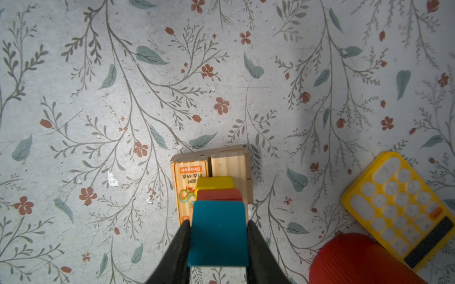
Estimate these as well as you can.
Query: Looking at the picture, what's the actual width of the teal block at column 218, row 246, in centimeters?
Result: 3.0 centimeters.
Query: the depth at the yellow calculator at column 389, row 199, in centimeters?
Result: 19.1 centimeters.
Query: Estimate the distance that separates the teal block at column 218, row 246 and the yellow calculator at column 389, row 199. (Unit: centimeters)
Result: 23.3 centimeters.
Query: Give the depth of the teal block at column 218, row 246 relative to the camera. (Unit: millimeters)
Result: 82 millimeters.
